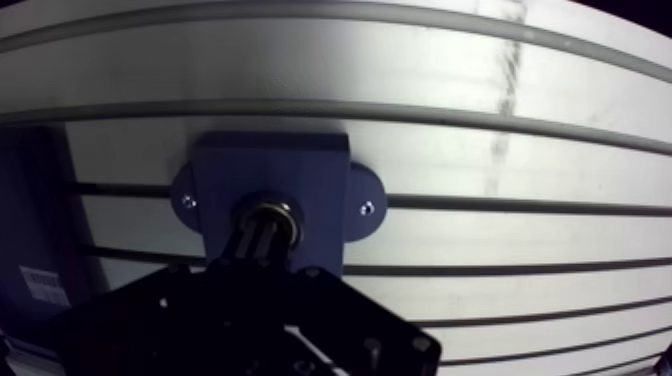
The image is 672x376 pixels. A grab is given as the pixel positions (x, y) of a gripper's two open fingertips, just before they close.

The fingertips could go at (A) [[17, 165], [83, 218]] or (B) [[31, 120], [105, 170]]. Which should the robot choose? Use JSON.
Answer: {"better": "A", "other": "misses"}

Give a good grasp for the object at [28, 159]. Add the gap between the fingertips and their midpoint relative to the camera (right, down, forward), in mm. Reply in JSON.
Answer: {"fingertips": [[27, 204], [88, 245]], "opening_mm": 55, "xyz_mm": [-185, 18, 209]}

